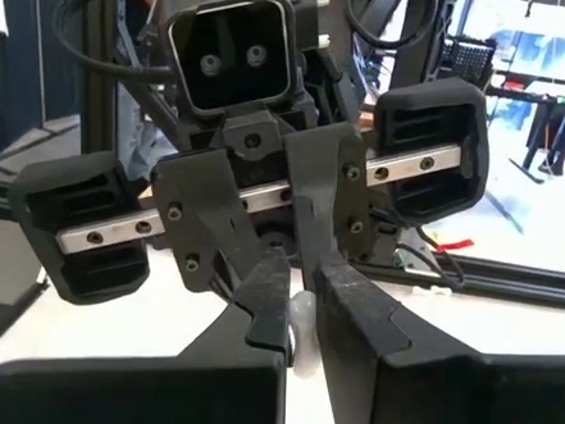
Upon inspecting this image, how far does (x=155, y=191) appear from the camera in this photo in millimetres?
147

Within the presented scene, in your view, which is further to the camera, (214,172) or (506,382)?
(214,172)

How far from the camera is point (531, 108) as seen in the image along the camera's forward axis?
3.834 m

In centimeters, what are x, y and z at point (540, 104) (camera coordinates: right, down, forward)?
(234.3, -98.1, 379.2)

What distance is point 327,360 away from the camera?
3.55 inches

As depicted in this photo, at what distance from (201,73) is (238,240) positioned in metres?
0.068

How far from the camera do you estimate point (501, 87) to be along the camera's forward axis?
375.7 cm

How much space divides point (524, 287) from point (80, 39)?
61.6 cm

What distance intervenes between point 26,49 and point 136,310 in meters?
3.042

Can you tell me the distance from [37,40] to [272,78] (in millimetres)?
3332

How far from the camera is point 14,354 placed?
0.347 m

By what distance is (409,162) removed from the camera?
0.568 feet

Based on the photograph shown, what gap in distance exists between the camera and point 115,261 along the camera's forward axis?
0.606ft

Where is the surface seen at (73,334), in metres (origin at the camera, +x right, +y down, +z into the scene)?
(-0.190, 0.112, 0.375)

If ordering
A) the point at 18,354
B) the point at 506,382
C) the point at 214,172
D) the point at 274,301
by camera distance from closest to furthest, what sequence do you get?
the point at 506,382
the point at 274,301
the point at 214,172
the point at 18,354

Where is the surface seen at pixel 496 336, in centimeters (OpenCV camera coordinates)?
(23.8, 13.8, 46.9)

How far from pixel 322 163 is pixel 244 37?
57 mm

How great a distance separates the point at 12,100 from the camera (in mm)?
2686

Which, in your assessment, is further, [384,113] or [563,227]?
[563,227]

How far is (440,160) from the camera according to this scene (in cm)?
17.6

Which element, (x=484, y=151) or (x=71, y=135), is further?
(x=71, y=135)

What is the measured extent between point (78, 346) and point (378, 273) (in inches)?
13.52

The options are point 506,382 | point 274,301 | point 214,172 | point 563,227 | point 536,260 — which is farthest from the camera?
point 563,227
